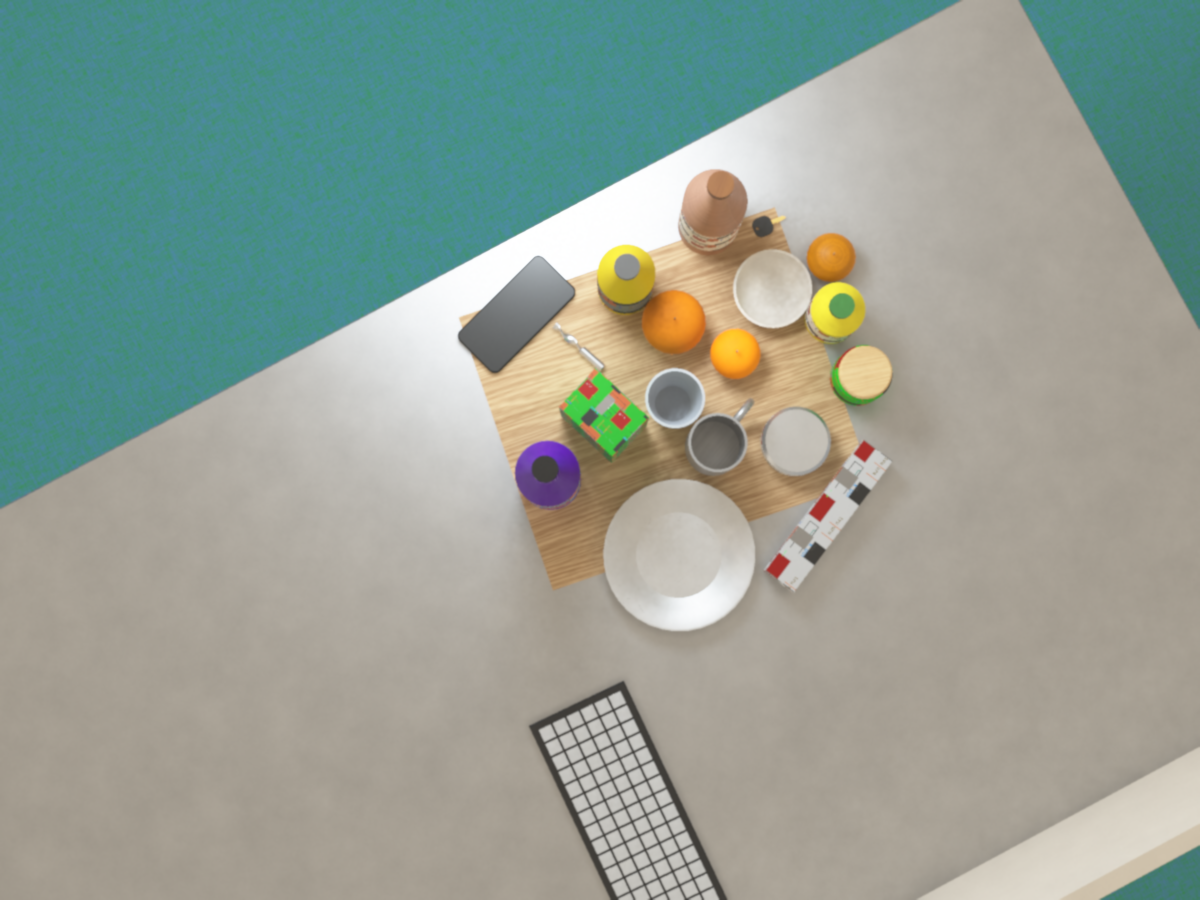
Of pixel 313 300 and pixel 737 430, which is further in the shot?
pixel 313 300

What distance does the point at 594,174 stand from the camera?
11.825ft

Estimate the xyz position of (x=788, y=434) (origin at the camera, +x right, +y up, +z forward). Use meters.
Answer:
(0.232, 0.019, 2.759)

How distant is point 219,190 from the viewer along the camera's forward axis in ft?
11.82

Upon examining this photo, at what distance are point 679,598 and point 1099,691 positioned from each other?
0.53 meters

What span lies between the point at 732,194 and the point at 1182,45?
1355 millimetres

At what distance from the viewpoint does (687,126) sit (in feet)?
11.84

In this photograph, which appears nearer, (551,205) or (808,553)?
(808,553)

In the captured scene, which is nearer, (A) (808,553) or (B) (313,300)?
(A) (808,553)

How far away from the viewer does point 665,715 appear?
2.78 m

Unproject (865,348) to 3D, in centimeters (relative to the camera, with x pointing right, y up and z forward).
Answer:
(32.0, 12.2, 270.3)

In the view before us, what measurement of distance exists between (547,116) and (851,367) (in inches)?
42.51

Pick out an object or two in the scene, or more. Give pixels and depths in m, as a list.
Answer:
- keyboard [624, 801]: 2.754 m
- plate [679, 555]: 2.782 m

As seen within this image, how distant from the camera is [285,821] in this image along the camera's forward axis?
276.9 centimetres

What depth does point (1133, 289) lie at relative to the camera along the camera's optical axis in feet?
9.20

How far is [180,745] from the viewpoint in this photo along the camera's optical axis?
277.4 cm

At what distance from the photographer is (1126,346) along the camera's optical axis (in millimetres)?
2800

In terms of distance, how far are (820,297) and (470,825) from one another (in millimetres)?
778
